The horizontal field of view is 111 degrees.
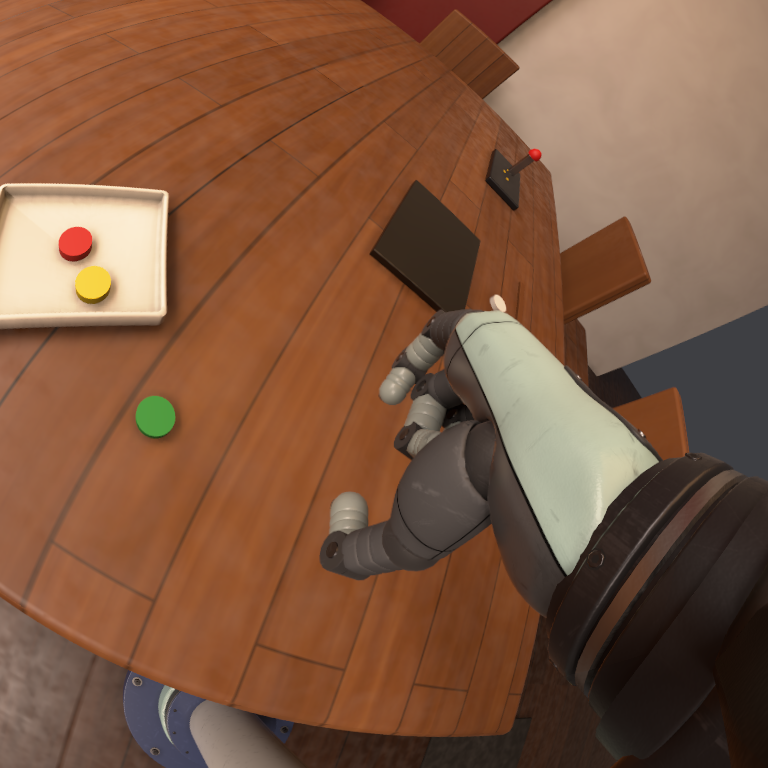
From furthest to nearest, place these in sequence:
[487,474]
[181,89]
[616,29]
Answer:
1. [616,29]
2. [181,89]
3. [487,474]

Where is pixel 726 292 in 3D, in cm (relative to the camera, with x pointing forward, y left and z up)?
(190.8, -229.6, 61.3)

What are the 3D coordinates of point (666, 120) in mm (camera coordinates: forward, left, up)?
(1344, -1449, 1351)

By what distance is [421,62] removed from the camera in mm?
1088

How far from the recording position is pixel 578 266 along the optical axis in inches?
52.04

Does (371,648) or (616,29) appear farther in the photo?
(616,29)

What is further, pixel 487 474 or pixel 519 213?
pixel 519 213

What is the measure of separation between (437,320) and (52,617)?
356 mm

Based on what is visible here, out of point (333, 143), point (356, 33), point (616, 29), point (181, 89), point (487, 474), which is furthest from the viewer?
point (616, 29)

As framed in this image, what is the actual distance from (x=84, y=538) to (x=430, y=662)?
391mm

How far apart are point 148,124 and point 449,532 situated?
0.577 m

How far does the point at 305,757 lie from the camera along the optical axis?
808 millimetres

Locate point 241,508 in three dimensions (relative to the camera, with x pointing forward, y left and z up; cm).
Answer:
(33.2, 12.9, -11.3)

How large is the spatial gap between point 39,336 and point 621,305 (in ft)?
9.501

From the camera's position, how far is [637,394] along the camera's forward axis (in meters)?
3.640

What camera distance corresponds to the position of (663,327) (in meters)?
2.338

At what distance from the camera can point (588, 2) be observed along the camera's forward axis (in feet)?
3.412

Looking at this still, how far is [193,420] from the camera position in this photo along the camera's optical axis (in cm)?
33.1

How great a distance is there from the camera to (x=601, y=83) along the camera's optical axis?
1.352 metres

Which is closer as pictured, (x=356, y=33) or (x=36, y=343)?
(x=36, y=343)

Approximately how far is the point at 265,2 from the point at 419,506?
1.221 metres

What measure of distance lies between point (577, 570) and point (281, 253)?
0.464m

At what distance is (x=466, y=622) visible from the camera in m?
0.440
